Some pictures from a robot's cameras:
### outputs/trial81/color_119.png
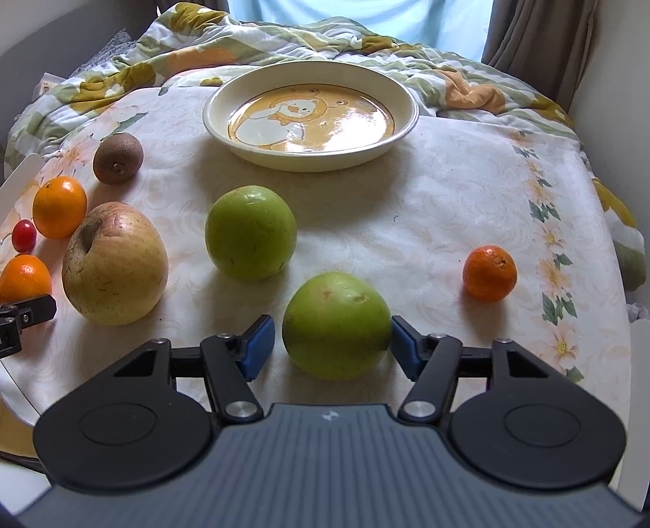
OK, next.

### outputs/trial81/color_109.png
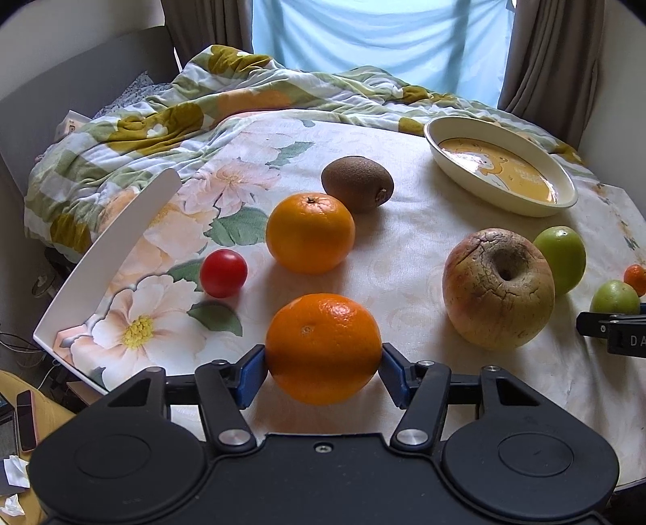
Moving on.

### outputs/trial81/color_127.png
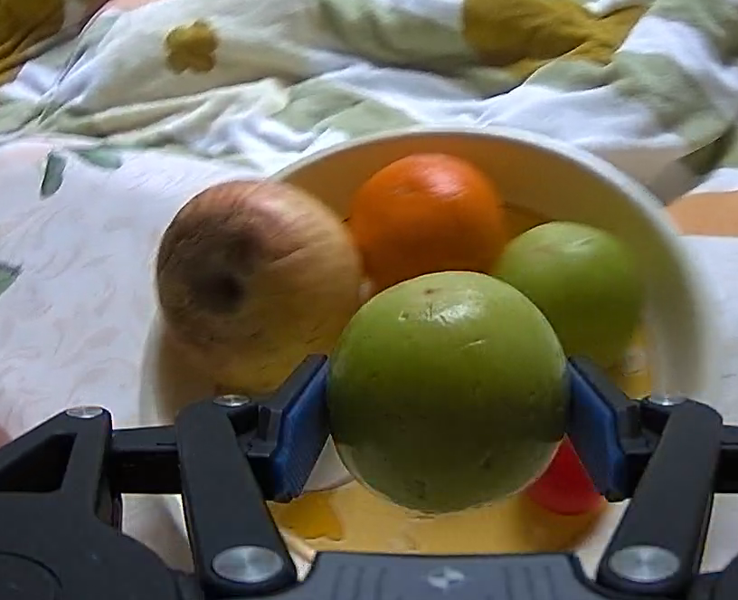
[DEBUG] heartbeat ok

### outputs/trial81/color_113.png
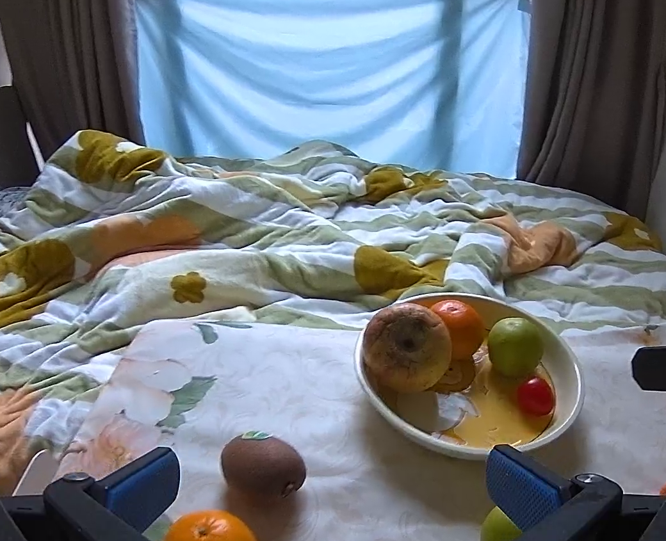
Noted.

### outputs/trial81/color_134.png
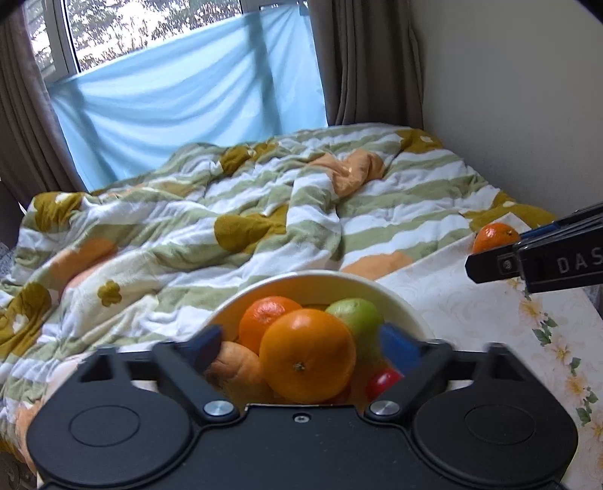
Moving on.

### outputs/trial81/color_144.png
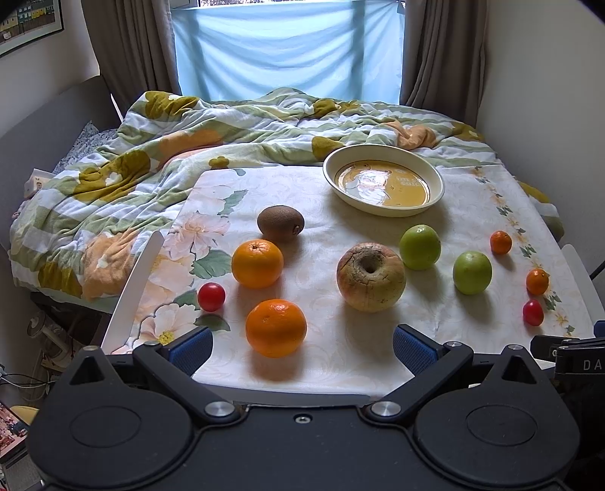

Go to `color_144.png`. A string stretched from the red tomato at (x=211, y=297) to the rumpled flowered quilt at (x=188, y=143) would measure 808 millimeters.
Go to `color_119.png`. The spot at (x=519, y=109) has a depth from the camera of 694 millimeters.
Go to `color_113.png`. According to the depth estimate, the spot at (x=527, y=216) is 1120 millimeters from the camera.
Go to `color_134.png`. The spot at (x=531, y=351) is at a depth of 184 millimeters.
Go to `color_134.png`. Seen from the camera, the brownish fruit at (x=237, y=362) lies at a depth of 157 millimeters.
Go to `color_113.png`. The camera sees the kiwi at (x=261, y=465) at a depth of 287 millimeters.
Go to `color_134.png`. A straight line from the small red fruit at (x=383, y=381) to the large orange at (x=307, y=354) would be 66 millimeters long.
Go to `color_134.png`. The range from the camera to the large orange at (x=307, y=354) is 144 millimeters.
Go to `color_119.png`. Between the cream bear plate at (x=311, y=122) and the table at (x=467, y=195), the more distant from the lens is the cream bear plate.
